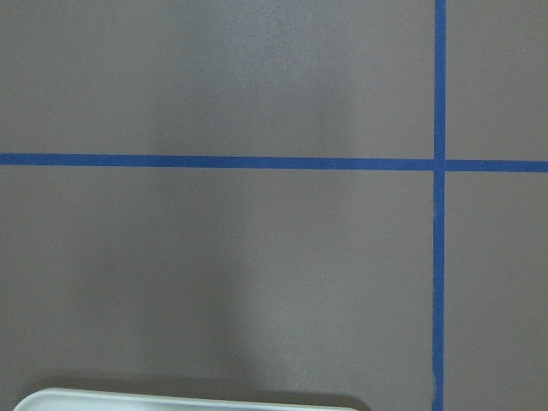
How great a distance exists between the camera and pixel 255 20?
1.119 ft

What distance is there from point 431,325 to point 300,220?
0.480 feet

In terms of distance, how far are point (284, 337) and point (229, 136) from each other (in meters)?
0.179

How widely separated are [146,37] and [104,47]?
37 mm

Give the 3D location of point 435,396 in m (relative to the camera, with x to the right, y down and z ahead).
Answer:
(0.140, 0.167, 0.342)

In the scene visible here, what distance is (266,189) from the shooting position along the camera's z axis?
1.115ft

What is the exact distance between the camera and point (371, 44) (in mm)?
344

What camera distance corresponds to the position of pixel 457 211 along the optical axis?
0.345 meters

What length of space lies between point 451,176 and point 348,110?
0.352 ft

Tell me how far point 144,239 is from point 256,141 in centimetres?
12.7

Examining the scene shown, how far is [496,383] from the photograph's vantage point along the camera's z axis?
1.128 ft

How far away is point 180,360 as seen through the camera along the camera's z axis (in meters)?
0.335

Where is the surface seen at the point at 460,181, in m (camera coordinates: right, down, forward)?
(0.163, -0.019, 0.345)

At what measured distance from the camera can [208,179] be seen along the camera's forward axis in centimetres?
33.8

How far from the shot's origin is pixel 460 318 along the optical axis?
0.344 meters

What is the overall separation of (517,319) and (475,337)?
41 mm

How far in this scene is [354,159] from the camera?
343mm

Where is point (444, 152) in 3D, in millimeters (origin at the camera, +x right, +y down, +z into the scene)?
(149, -45, 345)
